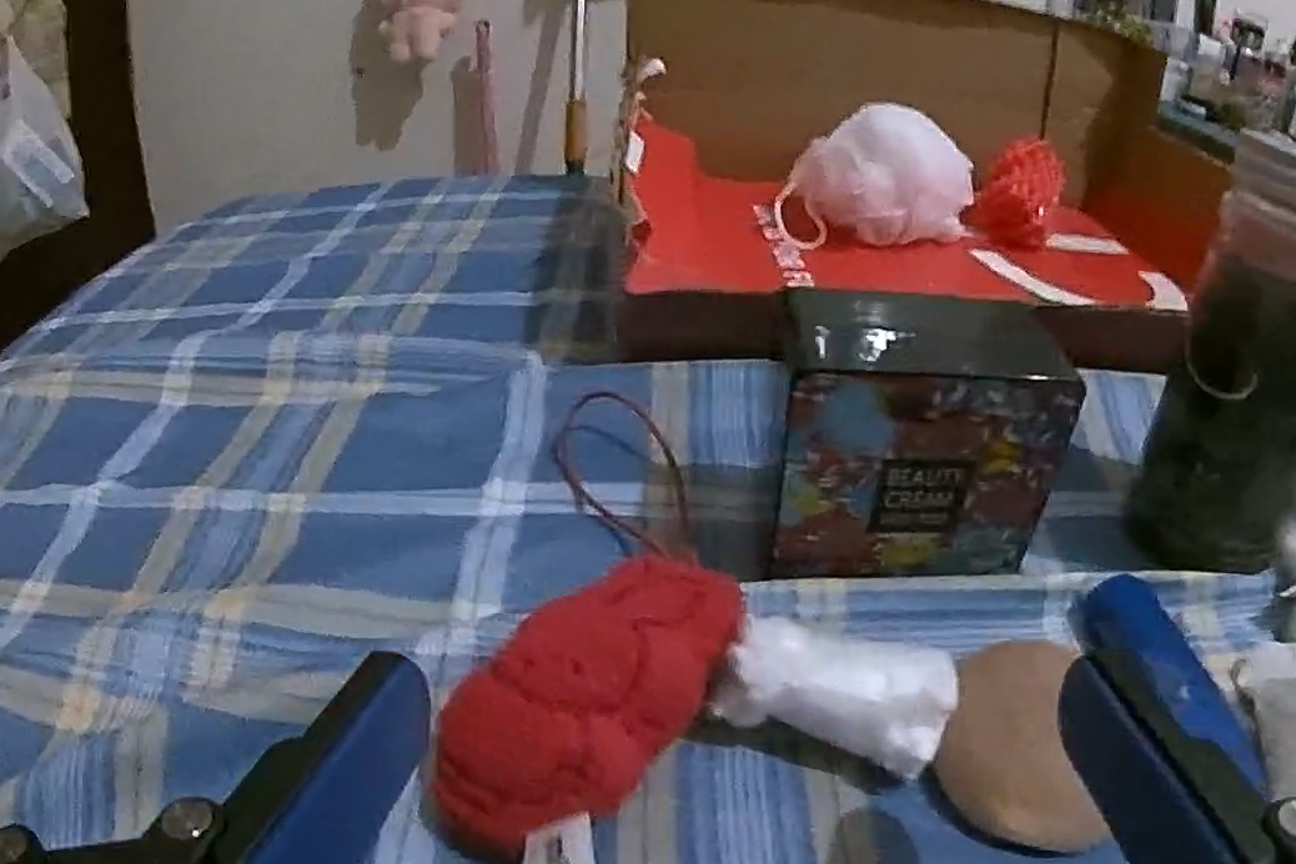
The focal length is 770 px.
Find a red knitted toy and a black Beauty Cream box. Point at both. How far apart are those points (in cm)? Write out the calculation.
Red knitted toy: pixel (569, 702), depth ≈ 12.4 cm
Black Beauty Cream box: pixel (923, 432), depth ≈ 16.4 cm
Offset across the image ≈ 8.3 cm
Depth offset = 16.4 − 12.4 = 4.0 cm
Straight-line distance = √(offset across the image² + depth offset²) = √(8.3² + 4.0²) = 9.2 cm
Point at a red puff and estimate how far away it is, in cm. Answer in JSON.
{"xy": [1028, 185], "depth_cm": 40.4}
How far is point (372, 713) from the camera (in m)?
0.088
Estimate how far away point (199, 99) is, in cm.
109.9
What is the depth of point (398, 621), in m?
0.166
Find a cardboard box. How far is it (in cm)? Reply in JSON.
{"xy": [864, 21], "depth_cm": 43.0}
